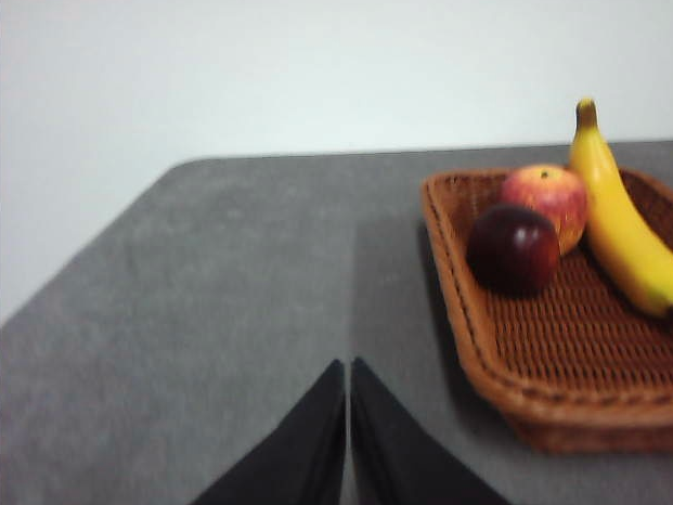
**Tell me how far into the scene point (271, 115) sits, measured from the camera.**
68.8 centimeters

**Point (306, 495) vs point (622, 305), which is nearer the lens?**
Point (306, 495)

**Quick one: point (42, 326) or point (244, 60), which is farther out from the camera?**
Point (244, 60)

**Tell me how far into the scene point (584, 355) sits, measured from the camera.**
29.7 centimeters

